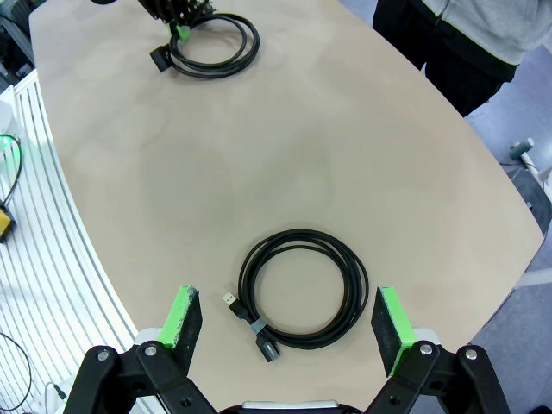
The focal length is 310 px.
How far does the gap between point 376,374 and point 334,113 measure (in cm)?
37.1

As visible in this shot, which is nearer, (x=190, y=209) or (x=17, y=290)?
(x=190, y=209)

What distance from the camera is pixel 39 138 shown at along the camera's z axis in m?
0.593

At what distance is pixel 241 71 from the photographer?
1.514 feet

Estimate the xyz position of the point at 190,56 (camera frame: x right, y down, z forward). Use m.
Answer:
(-0.150, -0.269, 0.473)

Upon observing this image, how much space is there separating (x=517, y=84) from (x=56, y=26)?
2.507 m

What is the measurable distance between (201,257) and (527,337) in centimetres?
171.0

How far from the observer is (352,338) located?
36.3cm

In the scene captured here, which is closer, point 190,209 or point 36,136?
point 190,209

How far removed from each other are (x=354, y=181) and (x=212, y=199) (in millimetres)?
193

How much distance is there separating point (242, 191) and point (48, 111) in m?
0.411

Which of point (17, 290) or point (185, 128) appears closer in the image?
point (185, 128)

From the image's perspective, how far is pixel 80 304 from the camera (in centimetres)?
50.0

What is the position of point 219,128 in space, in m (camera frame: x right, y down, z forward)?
(-0.085, -0.123, 0.435)

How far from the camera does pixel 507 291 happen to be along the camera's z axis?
0.381m

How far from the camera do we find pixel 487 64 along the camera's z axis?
1.577 feet

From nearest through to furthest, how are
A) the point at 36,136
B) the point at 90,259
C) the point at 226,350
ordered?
the point at 226,350 → the point at 90,259 → the point at 36,136

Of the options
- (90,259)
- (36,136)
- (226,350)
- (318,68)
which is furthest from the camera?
(36,136)

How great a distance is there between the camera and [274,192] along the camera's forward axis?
1.350 feet

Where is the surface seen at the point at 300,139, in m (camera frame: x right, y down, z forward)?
(0.032, -0.106, 0.434)

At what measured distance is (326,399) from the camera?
0.340 m

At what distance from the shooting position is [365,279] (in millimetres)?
379

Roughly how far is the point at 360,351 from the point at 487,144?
162.0cm
